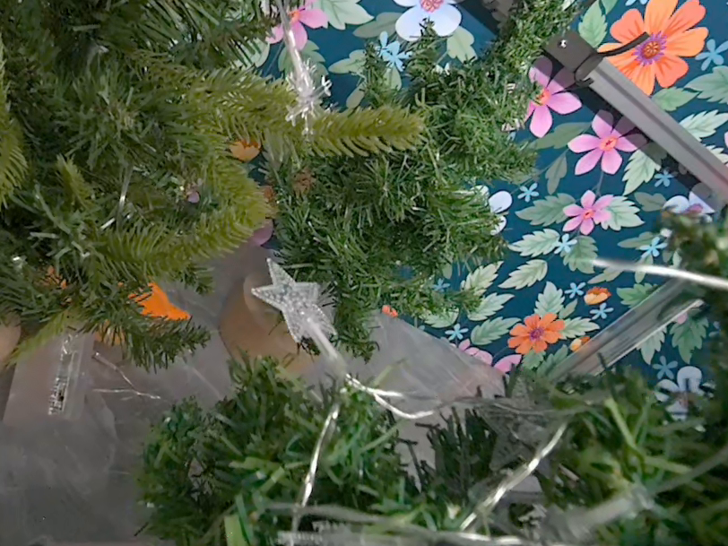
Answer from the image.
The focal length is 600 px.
Input: how far behind pixel (550, 233), depth-wise, is pixel (492, 351)? (Unit: inches)
Output: about 5.6 inches
Input: For this image, determine the depth of pixel (30, 503). (Unit: inches)
Output: about 14.7 inches
Input: Tell me how far into the scene pixel (447, 255) sits, measured from the camera. (Unit: inches)
Output: about 19.6 inches
